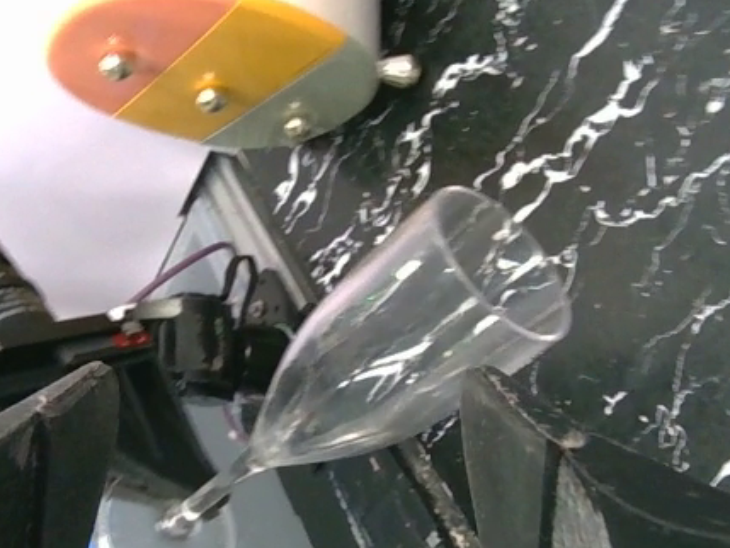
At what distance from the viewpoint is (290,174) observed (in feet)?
2.323

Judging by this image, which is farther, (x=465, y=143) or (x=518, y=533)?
(x=465, y=143)

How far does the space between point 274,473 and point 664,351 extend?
0.380 m

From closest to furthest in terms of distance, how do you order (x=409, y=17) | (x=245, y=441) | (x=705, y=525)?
(x=705, y=525) → (x=409, y=17) → (x=245, y=441)

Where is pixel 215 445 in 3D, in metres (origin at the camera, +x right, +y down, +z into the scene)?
(-0.148, 0.169, 0.716)

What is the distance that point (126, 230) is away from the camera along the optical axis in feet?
2.784

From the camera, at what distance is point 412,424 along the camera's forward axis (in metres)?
0.224

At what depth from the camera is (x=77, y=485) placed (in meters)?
0.116

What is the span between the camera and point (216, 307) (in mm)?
569

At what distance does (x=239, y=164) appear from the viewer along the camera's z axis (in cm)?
79.0

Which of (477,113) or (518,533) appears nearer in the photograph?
(518,533)

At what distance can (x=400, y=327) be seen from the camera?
0.207 metres

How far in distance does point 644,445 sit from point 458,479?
0.136m

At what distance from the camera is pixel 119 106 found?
0.573 metres

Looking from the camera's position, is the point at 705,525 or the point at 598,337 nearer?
the point at 705,525

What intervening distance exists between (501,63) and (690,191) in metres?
0.173

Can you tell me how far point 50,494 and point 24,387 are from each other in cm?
21.3

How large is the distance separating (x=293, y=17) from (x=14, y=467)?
41.6 cm

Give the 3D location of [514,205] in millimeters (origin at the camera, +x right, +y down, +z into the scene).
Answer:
(96, -44, 486)

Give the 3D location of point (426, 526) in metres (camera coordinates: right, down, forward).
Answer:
(0.042, 0.174, 0.507)

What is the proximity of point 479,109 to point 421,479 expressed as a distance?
0.856 ft

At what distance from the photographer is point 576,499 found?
0.270 feet

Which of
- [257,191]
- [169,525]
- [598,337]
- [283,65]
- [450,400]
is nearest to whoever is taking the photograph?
[450,400]
